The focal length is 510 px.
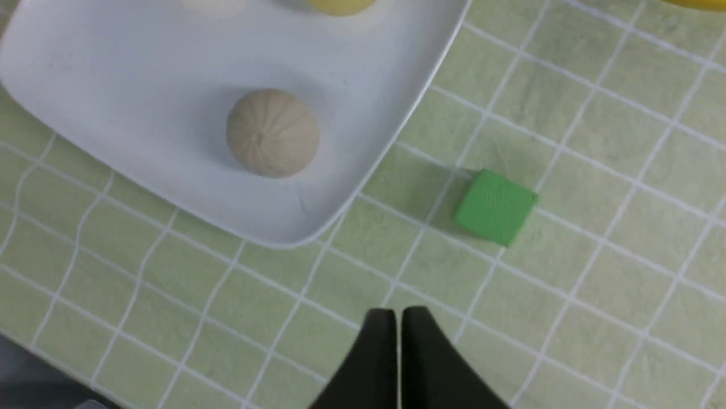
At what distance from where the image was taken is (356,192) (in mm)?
316

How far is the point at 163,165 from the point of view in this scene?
1.095 feet

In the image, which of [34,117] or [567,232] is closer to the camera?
[567,232]

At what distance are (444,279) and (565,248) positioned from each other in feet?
0.245

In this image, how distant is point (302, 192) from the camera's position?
1.063 feet

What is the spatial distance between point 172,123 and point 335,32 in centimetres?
12.0

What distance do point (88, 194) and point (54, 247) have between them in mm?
45

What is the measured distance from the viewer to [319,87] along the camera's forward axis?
1.047ft

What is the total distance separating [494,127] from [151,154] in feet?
0.718

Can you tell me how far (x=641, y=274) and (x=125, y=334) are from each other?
33.4 centimetres

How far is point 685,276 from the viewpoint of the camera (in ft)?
0.995

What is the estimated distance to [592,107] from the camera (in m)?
0.305

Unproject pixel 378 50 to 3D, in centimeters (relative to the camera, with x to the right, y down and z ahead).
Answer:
(0.3, -9.9, 31.3)

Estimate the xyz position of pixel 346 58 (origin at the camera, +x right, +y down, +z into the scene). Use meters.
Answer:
(-0.017, -0.095, 0.316)

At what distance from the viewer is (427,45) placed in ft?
0.995

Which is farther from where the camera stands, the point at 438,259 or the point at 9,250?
the point at 9,250

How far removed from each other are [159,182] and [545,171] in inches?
9.52

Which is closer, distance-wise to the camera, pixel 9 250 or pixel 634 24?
pixel 634 24

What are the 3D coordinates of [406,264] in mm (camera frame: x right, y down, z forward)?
(20, 32, 322)

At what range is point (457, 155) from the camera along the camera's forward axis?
315 millimetres

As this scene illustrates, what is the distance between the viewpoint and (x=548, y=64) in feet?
1.006
